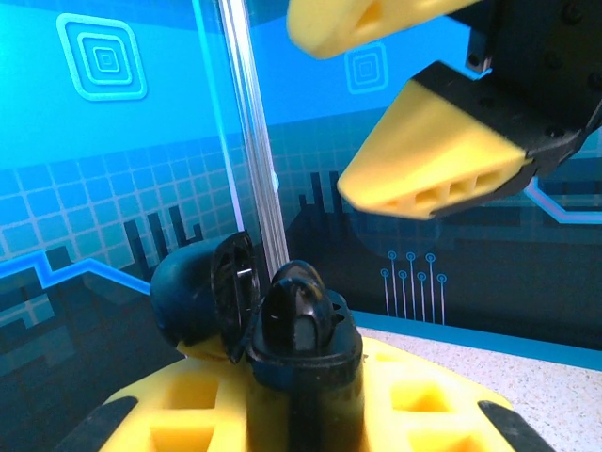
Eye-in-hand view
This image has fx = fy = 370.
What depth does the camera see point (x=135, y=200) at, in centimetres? The camera sees point (x=135, y=200) at a depth of 58.2 cm.
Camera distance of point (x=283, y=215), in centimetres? Point (x=283, y=215) is at a depth of 82.7 cm.
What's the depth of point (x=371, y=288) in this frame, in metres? From the lens, point (x=371, y=288) is about 0.764 m away.
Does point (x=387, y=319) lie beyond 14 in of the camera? Yes
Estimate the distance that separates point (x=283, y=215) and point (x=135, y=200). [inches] The estimated distance from point (x=135, y=200) to point (x=283, y=215) is 13.1 in.
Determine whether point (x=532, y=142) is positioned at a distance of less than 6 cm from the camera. No
